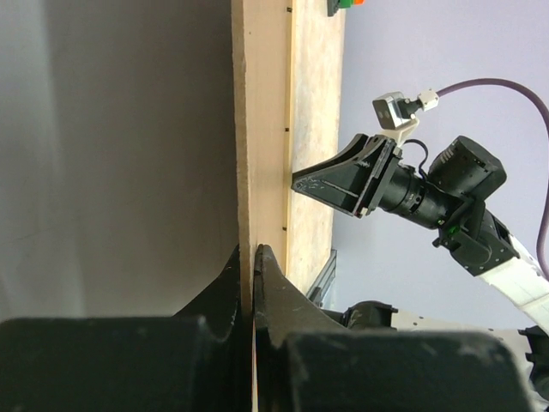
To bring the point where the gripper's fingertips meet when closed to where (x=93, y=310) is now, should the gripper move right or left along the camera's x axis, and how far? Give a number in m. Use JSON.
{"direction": "left", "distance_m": 0.087}

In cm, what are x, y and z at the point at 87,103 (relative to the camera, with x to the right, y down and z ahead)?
(-9.2, -5.0, 17.5)

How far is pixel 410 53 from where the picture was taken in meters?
0.82

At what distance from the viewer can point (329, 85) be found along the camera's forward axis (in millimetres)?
709

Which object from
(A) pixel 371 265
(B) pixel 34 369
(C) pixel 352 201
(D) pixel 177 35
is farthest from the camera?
(A) pixel 371 265

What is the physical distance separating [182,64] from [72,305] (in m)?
0.17

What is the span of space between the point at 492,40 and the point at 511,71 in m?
0.07

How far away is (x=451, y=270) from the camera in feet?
2.91

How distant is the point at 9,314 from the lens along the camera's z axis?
0.15m

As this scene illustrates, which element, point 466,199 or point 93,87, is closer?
point 93,87

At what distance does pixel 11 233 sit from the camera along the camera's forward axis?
14.5cm

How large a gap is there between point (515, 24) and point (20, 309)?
924mm

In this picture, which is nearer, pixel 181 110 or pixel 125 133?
pixel 125 133

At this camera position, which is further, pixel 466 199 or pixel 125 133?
pixel 466 199

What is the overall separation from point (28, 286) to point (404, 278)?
893 mm

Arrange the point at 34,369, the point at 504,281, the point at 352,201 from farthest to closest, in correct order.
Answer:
1. the point at 504,281
2. the point at 352,201
3. the point at 34,369

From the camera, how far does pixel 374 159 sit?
1.476ft

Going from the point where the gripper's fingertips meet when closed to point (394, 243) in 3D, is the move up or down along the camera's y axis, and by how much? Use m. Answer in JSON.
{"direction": "down", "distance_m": 0.071}

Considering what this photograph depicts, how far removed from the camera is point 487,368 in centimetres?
3.2

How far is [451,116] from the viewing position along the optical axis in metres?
0.81

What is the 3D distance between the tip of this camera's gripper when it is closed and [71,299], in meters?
0.10

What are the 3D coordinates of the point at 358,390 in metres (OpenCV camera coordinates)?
(0.007, 0.015, 0.030)

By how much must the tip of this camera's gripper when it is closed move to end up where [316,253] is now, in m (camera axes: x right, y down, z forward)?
(0.089, 0.074, 0.583)

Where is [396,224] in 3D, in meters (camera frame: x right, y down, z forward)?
(0.291, 0.044, 0.905)

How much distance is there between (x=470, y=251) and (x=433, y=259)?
0.45m

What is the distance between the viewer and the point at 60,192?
0.17 meters

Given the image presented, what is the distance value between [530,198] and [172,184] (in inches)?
31.82
